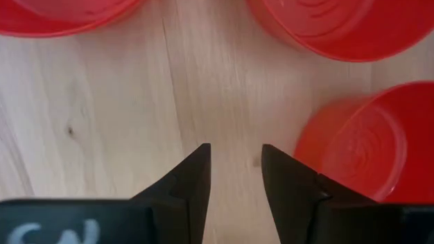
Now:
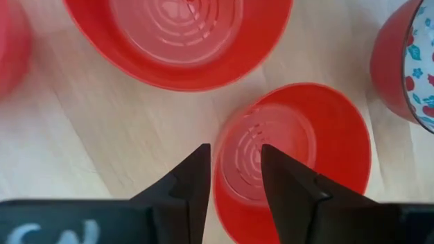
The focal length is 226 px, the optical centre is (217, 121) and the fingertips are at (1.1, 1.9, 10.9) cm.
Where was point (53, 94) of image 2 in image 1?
[162, 33]
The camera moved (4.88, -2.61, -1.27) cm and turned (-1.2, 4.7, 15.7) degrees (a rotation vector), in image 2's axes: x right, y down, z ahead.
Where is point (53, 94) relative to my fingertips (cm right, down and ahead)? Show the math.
In image 1: (162, 33)
Lens distortion: small
With the camera's turn undone = (162, 33) rotated by (1.2, -4.7, -15.7) degrees = (118, 46)
Shift in x = 118 - 53 = 65 px
Pixels from centre = 118 - 217 = -99 px
Depth = (focal length · move right - pixels from centre · move ahead) / shift = (226 · 4.88 - (-99) · (-1.27)) / 65 = (1102.88 - 125.73) / 65 = 977.15 / 65 = 15.0 cm
Right of the camera = (x - centre x) · depth / focal length = (53 - 217) · 15.0 / 226 = -10.9 cm
Down from the camera = (y - centre y) · depth / focal length = (94 - 121) · 15.0 / 226 = -1.8 cm
Offset = (right, down, depth) - fingertips = (-10.9, -1.8, 15.0) - (1.1, 1.9, 10.9) = (-12.0, -3.7, 4.1) cm
Between the fingers? no
